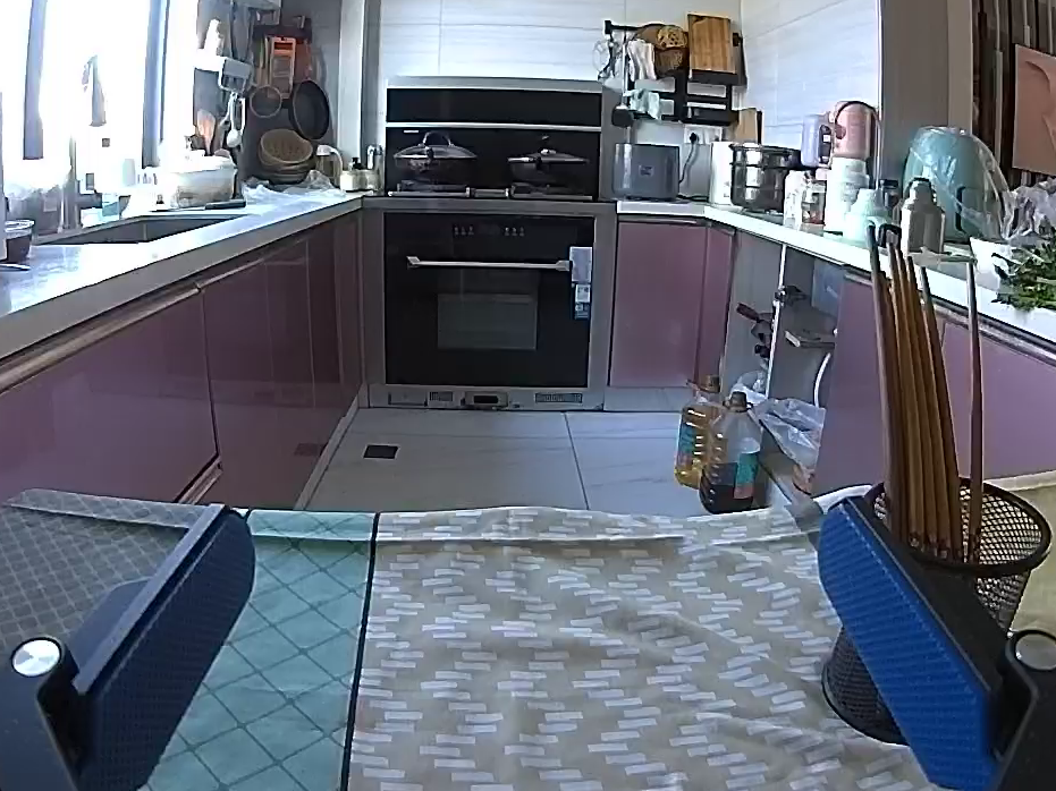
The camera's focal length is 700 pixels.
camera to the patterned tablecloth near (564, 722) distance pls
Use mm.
Roughly 262 mm from the viewpoint.

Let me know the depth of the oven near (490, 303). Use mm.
About 2521 mm from the camera.

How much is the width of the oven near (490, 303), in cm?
The oven near (490, 303): about 86.3 cm.

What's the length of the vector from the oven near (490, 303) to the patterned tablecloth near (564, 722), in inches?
Straight line: 89.5 in.

